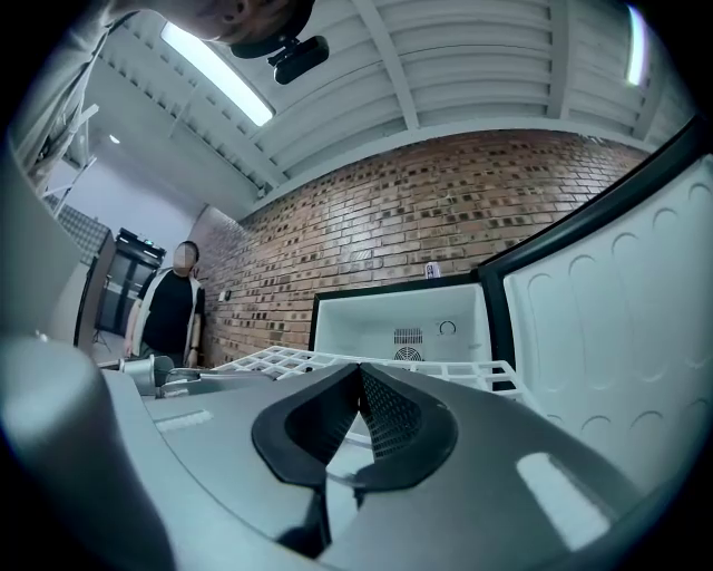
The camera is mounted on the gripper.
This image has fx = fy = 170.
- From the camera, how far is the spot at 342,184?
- 1145 mm
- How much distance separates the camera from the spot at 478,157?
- 742 mm
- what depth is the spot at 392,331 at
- 521 mm
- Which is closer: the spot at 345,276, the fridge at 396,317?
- The fridge at 396,317
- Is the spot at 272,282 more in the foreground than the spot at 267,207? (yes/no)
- Yes
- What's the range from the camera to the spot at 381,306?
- 405 mm
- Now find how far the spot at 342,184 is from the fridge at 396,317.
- 1090 mm
